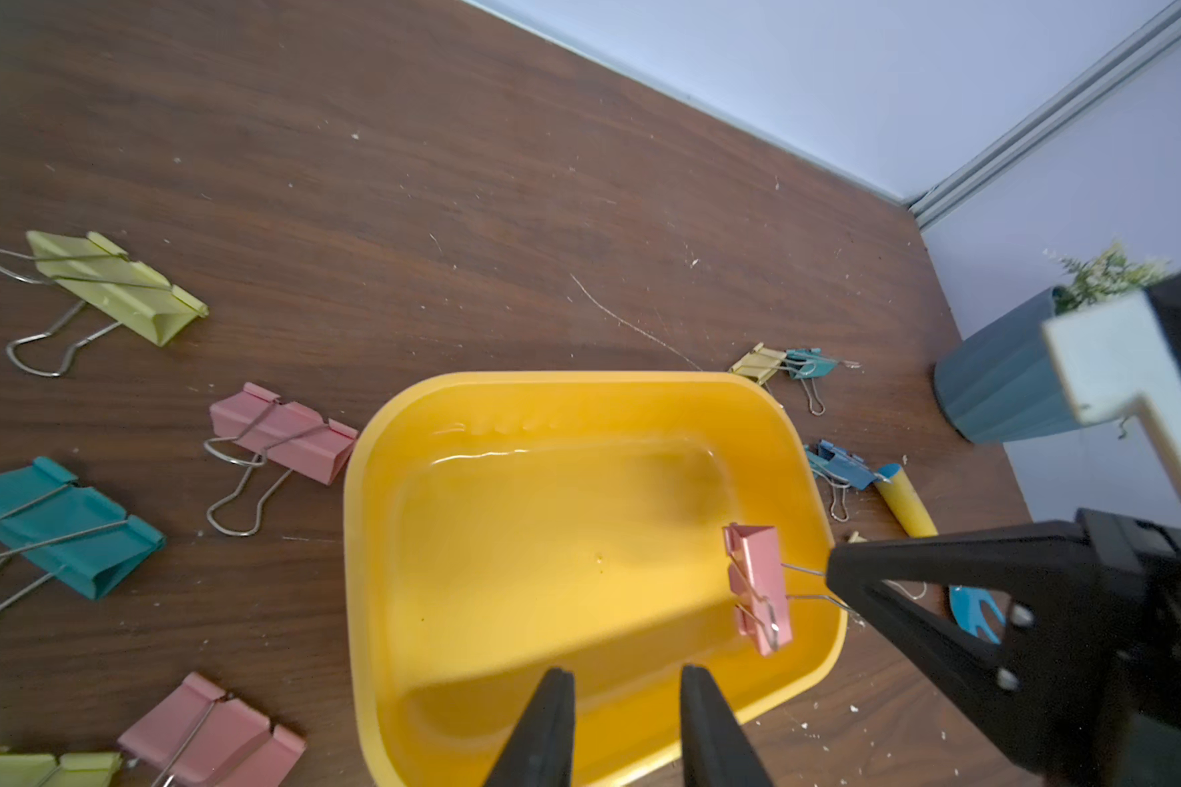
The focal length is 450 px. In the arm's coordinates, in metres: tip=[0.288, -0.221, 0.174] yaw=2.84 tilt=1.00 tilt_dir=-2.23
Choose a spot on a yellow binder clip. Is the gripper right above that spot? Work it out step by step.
Yellow binder clip: at (89, 265)
Spot straight below the gripper: (470, 656)
Error right in the picture ~ -0.181 m
Error up in the picture ~ 0.146 m
Picture right, in the arm's axes = (cos(yaw), sin(yaw)) = (cos(2.84), sin(2.84)) = (-0.955, 0.297)
Picture up, in the arm's axes = (-sin(yaw), cos(yaw)) = (-0.297, -0.955)
Move = error right * picture right + error up * picture up = -0.181 * (-0.955, 0.297) + 0.146 * (-0.297, -0.955) = (0.129, -0.193) m
New position = tip + move = (0.288, -0.221) + (0.129, -0.193) = (0.417, -0.414) m
Distance to move = sqrt(0.129**2 + (-0.193)**2) = 0.232 m
Lined up (within 0.02 m)? 0.232 >= 0.02, so no
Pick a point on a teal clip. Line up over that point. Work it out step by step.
Teal clip: at (97, 543)
Spot straight below the gripper: (470, 656)
Error right in the picture ~ -0.143 m
Error up in the picture ~ 0.038 m
Picture right, in the arm's axes = (cos(yaw), sin(yaw)) = (cos(2.84), sin(2.84)) = (-0.955, 0.297)
Picture up, in the arm's axes = (-sin(yaw), cos(yaw)) = (-0.297, -0.955)
Move = error right * picture right + error up * picture up = -0.143 * (-0.955, 0.297) + 0.038 * (-0.297, -0.955) = (0.125, -0.079) m
New position = tip + move = (0.288, -0.221) + (0.125, -0.079) = (0.413, -0.300) m
Distance to move = sqrt(0.125**2 + (-0.079)**2) = 0.148 m
Lined up to begin with (within 0.02 m)? 0.148 >= 0.02, so no
